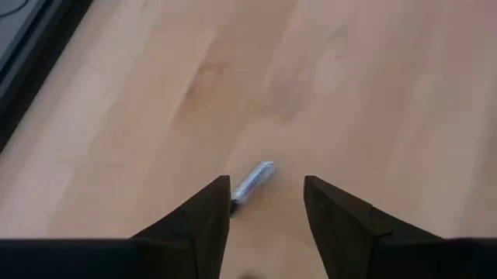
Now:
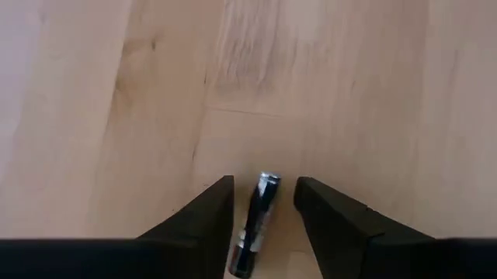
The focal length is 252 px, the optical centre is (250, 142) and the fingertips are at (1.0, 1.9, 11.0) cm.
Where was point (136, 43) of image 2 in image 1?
[209, 66]
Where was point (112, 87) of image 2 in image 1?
[183, 92]
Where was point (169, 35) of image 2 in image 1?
[233, 66]
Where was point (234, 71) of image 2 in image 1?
[272, 100]
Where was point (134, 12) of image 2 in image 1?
[213, 45]
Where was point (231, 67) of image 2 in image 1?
[271, 97]
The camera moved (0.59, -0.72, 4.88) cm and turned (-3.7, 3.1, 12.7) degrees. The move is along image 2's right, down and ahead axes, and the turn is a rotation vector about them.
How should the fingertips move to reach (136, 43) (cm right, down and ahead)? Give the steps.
In image 1: (209, 66)
Lens distortion: small
Corrected for the turn = (209, 66) rotated by (3.7, -3.1, -12.7) degrees = (176, 60)
Disparity in x = 176 - 136 = 40 px
Pixels from centre = 176 - 250 = -74 px
Depth = (focal length * move right - pixels from centre * move ahead) / disparity = (252 * 0.59 - (-74) * 4.88) / 40 = (148.68 - (-361.12)) / 40 = 509.8 / 40 = 12.7 cm
Right of the camera = (x - centre x) * depth / focal length = (136 - 250) * 12.7 / 252 = -5.7 cm
Down from the camera = (y - centre y) * depth / focal length = (43 - 142) * 12.7 / 252 = -5.0 cm
Offset = (right, down, depth) - fingertips = (-5.7, -5.0, 12.7) - (1.0, 1.9, 11.0) = (-6.7, -6.9, 1.7) cm
Would the fingertips close on that exact spot? no
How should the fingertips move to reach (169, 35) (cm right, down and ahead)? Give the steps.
In image 1: (233, 66)
Lens distortion: small
Corrected for the turn = (233, 66) rotated by (3.7, -3.1, -12.7) degrees = (200, 55)
Disparity in x = 200 - 169 = 31 px
Pixels from centre = 200 - 250 = -50 px
Depth = (focal length * move right - pixels from centre * move ahead) / disparity = (252 * 0.59 - (-50) * 4.88) / 31 = (148.68 - (-244)) / 31 = 392.68 / 31 = 12.7 cm
Right of the camera = (x - centre x) * depth / focal length = (169 - 250) * 12.7 / 252 = -4.1 cm
Down from the camera = (y - centre y) * depth / focal length = (35 - 142) * 12.7 / 252 = -5.4 cm
Offset = (right, down, depth) - fingertips = (-4.1, -5.4, 12.7) - (1.0, 1.9, 11.0) = (-5.1, -7.3, 1.7) cm
Would the fingertips close on that exact spot? no
